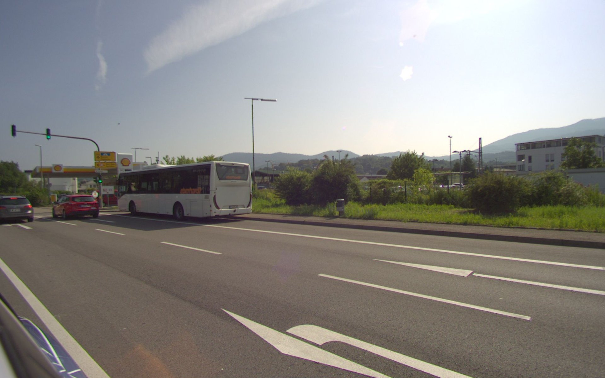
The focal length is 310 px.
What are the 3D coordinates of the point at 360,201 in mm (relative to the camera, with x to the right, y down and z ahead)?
(4254, 887, 21208)

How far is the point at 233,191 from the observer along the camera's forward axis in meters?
15.7

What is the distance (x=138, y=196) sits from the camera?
65.7ft

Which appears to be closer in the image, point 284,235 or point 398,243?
point 398,243

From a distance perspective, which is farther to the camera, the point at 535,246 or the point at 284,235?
the point at 284,235

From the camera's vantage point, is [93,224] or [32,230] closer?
[32,230]

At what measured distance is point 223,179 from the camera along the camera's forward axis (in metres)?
15.3

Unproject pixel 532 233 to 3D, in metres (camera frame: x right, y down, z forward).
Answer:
(6.87, 1.31, 9.22)

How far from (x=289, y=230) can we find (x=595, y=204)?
471 inches

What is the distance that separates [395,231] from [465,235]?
2292 millimetres

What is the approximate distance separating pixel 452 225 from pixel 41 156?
174 feet

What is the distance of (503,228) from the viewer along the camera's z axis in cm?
1039

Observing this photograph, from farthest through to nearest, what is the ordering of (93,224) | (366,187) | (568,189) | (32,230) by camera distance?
(366,187) > (93,224) > (32,230) > (568,189)

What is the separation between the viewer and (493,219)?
448 inches

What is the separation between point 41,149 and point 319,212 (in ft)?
153

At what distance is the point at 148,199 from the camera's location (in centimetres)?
1917

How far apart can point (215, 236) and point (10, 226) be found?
12716mm

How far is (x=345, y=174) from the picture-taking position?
60.4 feet

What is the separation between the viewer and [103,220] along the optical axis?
1930 cm

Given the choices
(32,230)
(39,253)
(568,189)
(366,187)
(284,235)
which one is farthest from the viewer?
(366,187)

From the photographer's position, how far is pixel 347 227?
41.6 ft

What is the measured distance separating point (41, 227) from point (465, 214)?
19570mm

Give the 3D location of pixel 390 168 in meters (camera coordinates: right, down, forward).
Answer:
(11.90, -2.44, 40.19)
